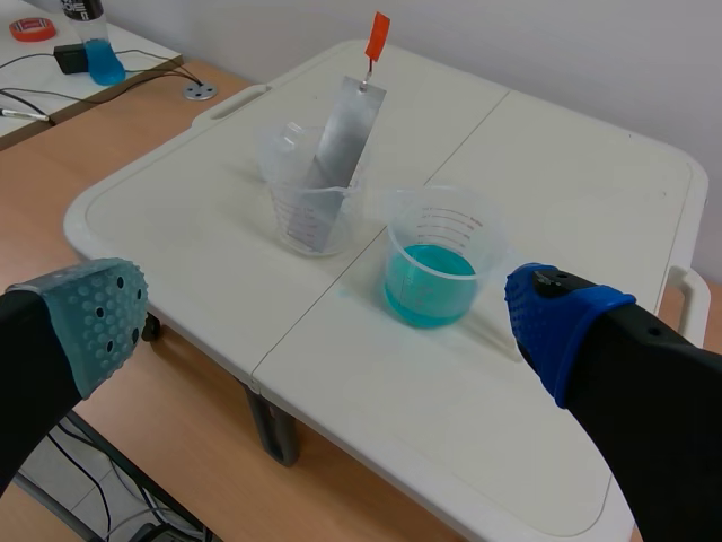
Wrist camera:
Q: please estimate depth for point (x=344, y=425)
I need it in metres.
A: 0.314
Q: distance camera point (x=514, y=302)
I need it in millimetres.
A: 112
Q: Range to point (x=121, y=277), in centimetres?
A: 10.0
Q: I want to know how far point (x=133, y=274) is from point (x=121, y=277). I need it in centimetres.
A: 0.4
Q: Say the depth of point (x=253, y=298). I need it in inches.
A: 14.9
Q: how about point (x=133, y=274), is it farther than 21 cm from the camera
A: No
